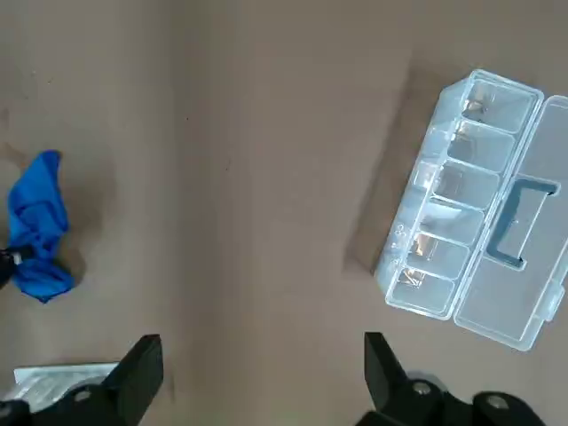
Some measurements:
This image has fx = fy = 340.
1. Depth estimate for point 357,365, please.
0.646m, roughly.
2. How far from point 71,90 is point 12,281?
My estimate is 0.355m.
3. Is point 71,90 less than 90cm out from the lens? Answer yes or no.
Yes
